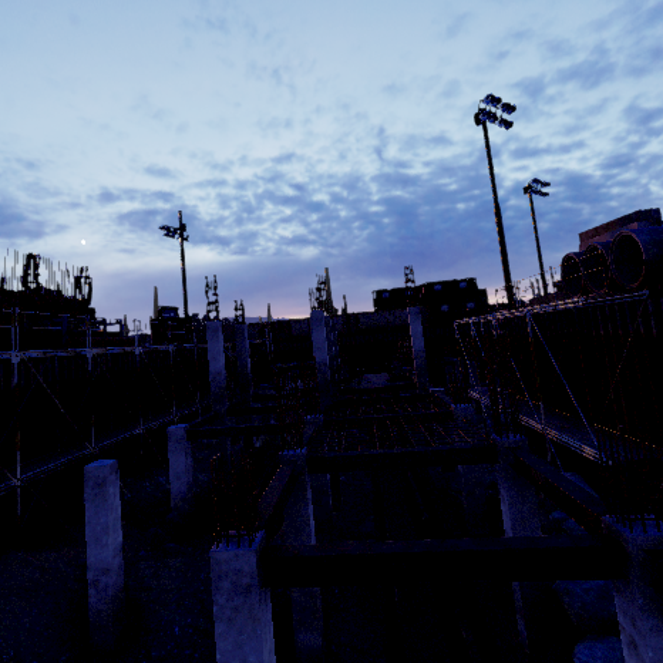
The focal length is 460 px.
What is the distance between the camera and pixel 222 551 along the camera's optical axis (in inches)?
238

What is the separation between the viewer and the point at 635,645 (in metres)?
6.01

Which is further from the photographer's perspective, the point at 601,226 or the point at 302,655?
the point at 601,226

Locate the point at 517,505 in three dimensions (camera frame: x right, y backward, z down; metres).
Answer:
(3.99, -10.72, 3.74)

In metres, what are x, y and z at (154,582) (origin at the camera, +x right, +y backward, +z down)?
(-5.16, -13.46, 7.16)

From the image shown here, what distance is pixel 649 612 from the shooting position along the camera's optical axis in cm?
575

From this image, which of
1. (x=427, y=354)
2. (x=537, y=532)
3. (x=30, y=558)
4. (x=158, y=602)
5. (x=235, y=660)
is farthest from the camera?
(x=427, y=354)

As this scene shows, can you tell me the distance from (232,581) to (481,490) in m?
11.5

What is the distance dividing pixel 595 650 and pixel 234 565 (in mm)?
7035

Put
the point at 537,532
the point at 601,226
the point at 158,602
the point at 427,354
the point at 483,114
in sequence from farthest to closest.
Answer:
1. the point at 427,354
2. the point at 483,114
3. the point at 601,226
4. the point at 158,602
5. the point at 537,532

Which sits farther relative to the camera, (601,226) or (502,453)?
(601,226)

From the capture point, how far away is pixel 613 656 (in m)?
8.82

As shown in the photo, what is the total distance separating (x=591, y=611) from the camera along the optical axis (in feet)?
31.5

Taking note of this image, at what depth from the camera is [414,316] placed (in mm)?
25761

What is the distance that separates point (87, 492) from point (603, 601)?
450 inches

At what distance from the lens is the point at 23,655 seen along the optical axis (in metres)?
10.8

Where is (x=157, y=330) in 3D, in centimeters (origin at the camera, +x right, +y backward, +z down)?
(-1582, -4003, -17)

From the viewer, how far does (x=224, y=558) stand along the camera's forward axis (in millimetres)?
6046

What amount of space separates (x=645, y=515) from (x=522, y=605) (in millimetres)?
5645

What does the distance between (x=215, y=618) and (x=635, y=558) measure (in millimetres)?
5052

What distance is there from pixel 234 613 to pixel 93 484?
709 centimetres

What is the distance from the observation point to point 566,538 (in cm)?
614

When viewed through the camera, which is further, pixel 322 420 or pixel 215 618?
pixel 322 420
